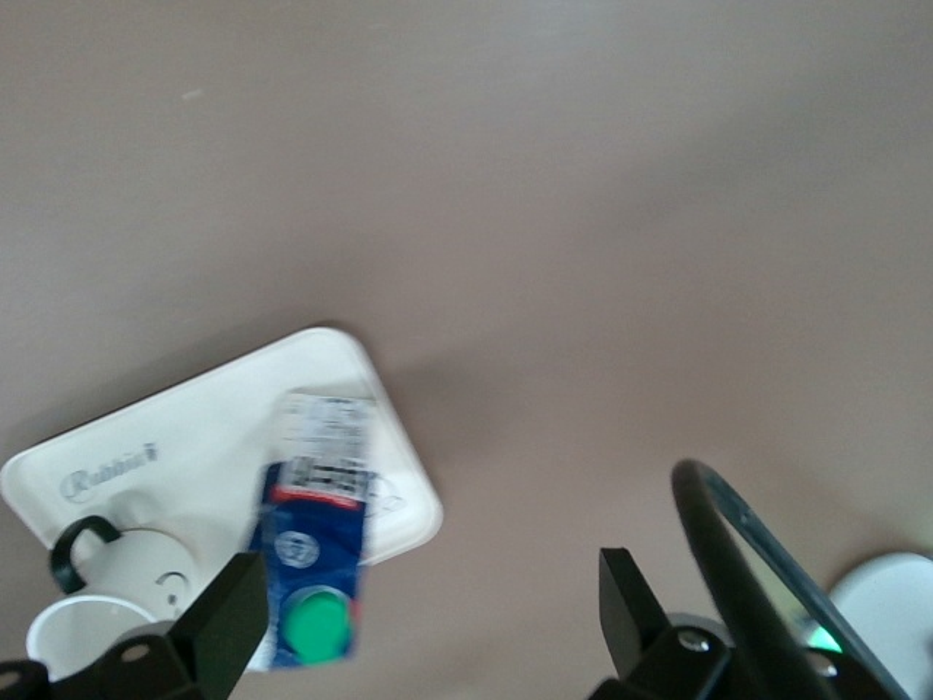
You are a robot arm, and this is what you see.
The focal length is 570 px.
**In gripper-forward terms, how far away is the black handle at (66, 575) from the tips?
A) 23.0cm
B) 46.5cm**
A

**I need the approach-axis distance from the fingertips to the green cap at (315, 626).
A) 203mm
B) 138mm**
B

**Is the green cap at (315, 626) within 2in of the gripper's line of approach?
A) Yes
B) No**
B

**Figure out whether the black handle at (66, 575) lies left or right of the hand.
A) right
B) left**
B

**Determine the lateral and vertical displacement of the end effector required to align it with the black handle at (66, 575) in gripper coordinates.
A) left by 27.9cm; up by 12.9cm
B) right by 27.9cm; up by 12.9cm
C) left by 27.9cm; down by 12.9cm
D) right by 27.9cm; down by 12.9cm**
C

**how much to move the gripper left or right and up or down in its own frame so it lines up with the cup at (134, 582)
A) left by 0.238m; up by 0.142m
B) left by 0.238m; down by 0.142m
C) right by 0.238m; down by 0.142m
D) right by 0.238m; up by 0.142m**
B

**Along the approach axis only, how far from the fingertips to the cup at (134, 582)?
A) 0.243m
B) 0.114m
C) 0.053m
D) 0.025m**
A

